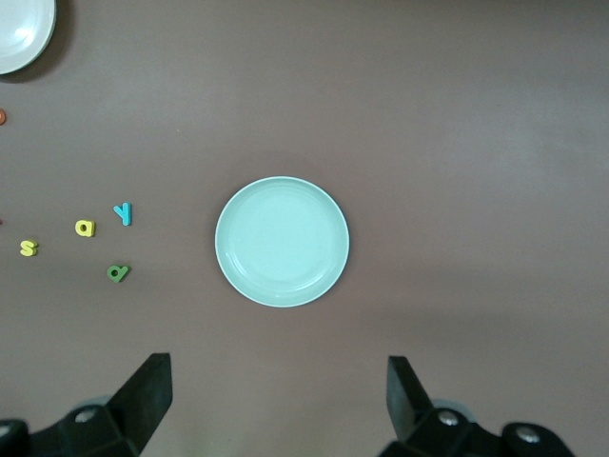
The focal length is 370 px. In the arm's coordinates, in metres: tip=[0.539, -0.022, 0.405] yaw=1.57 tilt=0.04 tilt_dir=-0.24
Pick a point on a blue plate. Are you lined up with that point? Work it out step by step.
Blue plate: pixel (282, 233)
Going straight down, the gripper lands at: (299, 229)
Error right in the picture: about -0.026 m
Error up in the picture: about -0.006 m
Picture right, in the arm's axes = (cos(yaw), sin(yaw)) = (cos(1.57), sin(1.57)) = (0.001, 1.000)
Picture up, in the arm's axes = (-sin(yaw), cos(yaw)) = (-1.000, 0.001)
Move = error right * picture right + error up * picture up = -0.026 * (0.001, 1.000) + (-0.006) * (-1.000, 0.001) = (0.006, -0.026) m
New position = tip + move = (0.539, -0.022) + (0.006, -0.026) = (0.545, -0.048) m
Length of the move = sqrt(0.006^2 + (-0.026)^2) = 0.027 m
Lined up (within 0.02 m)? 0.027 >= 0.02, so no
